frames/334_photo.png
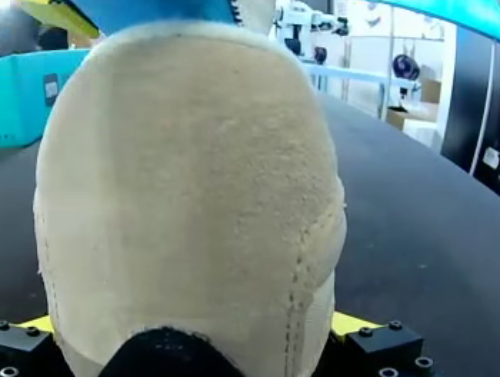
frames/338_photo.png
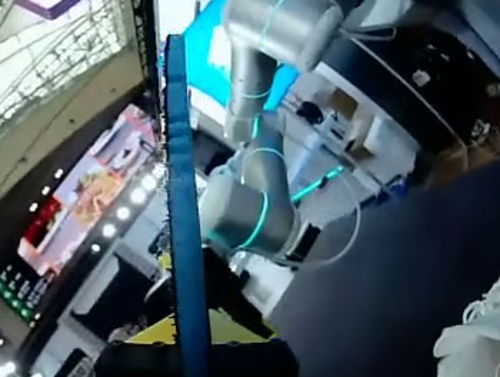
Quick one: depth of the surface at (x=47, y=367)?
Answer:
4.571 metres
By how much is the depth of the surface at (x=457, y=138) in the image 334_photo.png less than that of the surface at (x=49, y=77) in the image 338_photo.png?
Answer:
2.731 metres
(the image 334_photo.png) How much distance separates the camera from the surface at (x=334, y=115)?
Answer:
0.600 metres
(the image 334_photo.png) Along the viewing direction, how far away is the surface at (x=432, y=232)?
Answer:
0.220 metres
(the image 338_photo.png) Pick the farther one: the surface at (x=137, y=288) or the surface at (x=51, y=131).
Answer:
the surface at (x=137, y=288)
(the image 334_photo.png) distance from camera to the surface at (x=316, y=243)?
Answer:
0.058 metres
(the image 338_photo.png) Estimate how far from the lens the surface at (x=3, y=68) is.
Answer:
3.483 metres
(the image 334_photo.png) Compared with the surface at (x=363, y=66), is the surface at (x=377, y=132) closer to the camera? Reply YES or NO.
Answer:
YES
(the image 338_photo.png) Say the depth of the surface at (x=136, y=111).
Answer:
6.299 metres
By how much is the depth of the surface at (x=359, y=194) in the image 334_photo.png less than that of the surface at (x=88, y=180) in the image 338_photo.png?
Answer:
5.468 metres
